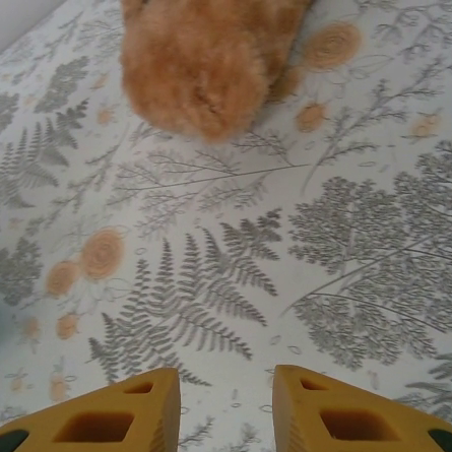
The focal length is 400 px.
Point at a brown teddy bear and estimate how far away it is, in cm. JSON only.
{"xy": [201, 61], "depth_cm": 21.3}
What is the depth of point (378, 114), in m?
0.236
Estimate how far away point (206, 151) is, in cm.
28.4
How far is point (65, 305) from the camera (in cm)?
29.5
